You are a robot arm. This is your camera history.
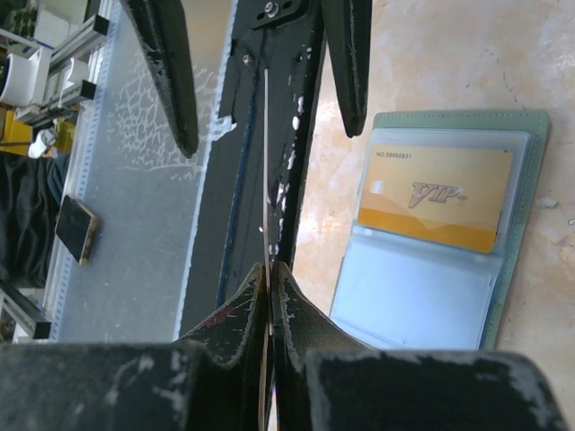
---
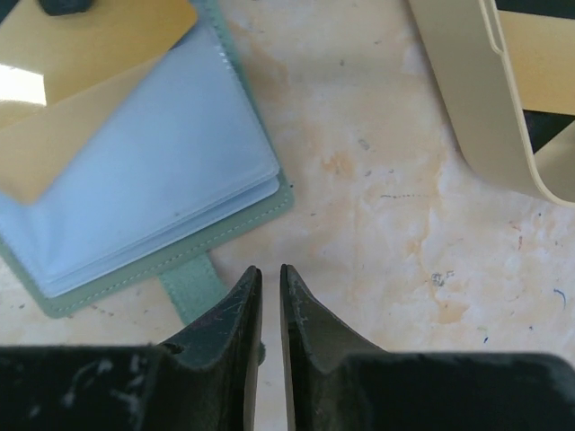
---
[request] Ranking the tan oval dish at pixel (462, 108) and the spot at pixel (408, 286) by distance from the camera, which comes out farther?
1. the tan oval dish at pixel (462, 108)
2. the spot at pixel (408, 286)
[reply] 2. the spot at pixel (408, 286)
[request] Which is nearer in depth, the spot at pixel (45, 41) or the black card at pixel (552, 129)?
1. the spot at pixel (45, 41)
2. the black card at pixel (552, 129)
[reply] 1. the spot at pixel (45, 41)
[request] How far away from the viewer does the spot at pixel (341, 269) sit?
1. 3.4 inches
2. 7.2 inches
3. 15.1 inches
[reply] 2. 7.2 inches
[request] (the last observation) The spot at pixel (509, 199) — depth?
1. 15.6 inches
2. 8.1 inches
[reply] 2. 8.1 inches
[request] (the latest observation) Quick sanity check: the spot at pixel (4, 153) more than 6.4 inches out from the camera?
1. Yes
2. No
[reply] 2. No
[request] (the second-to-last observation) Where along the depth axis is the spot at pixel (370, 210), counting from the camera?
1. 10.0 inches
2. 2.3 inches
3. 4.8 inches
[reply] 1. 10.0 inches
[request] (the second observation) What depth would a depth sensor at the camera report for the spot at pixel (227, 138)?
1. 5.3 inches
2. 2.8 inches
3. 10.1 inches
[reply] 1. 5.3 inches
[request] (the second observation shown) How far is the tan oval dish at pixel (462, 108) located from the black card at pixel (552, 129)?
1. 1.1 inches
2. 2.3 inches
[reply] 2. 2.3 inches
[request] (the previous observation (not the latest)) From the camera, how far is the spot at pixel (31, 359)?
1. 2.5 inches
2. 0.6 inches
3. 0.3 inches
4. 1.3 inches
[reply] 4. 1.3 inches
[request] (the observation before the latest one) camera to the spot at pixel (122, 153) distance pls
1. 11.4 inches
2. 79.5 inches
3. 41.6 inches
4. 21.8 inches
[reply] 4. 21.8 inches
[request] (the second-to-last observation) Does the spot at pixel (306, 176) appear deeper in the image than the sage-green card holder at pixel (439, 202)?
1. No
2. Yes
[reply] 2. Yes
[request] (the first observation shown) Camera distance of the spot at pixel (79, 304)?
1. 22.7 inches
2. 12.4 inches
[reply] 1. 22.7 inches
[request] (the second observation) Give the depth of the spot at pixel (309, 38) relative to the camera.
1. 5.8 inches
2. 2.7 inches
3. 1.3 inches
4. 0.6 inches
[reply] 1. 5.8 inches
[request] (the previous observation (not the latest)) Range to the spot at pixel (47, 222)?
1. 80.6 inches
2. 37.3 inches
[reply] 2. 37.3 inches
